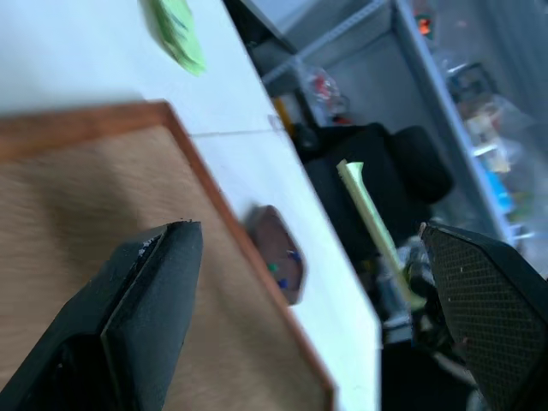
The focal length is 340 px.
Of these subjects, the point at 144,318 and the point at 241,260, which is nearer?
the point at 144,318

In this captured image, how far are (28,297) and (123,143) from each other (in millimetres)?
106

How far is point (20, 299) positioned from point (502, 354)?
14.6 cm

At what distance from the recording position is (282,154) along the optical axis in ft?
1.692

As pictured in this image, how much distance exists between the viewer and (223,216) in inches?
10.48

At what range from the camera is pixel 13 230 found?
126 millimetres

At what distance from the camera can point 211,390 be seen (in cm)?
17.9

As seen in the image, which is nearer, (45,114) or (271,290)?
(45,114)

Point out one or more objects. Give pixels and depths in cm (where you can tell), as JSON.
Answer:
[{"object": "pale yellow-green strip", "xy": [368, 219]}, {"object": "brown tray", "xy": [276, 259], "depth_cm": 31.8}]

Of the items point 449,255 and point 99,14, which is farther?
point 99,14

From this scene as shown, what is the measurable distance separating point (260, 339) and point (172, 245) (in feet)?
0.613

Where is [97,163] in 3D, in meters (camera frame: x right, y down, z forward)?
(-0.093, -0.023, 0.176)

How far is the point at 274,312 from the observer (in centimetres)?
27.9

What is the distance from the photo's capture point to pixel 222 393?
0.608 feet

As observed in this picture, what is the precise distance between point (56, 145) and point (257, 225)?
0.185 metres

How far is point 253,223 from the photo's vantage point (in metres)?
0.322

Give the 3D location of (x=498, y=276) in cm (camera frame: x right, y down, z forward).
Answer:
(4.5, 1.4, 6.7)

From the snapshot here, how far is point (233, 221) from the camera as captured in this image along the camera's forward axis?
27.0 cm
